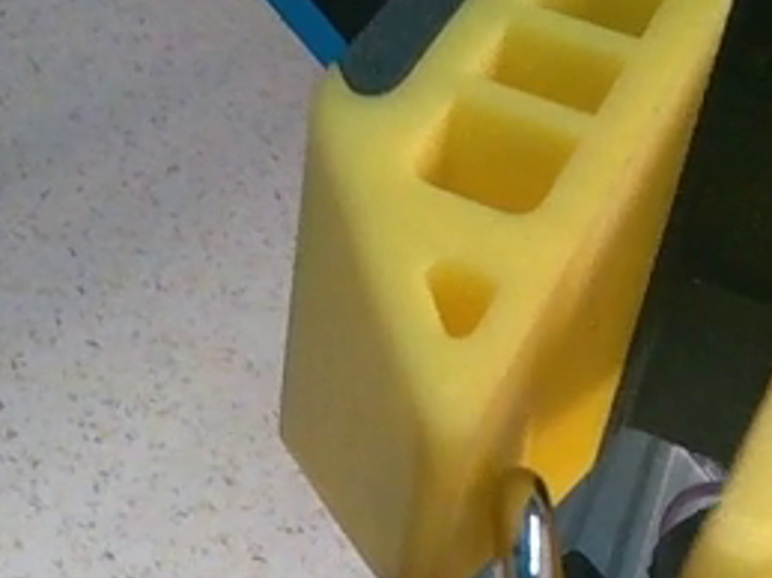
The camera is 284mm above the table.
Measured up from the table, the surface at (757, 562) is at 258mm.
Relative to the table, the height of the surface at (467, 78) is 251mm.
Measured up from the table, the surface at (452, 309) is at 247mm.
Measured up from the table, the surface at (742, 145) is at 255mm.
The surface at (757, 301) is 245mm above the table.
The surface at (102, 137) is 0mm above the table.
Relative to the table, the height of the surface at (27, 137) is 0mm.
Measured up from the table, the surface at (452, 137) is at 248mm.
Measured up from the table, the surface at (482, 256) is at 250mm.
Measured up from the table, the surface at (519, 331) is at 251mm.
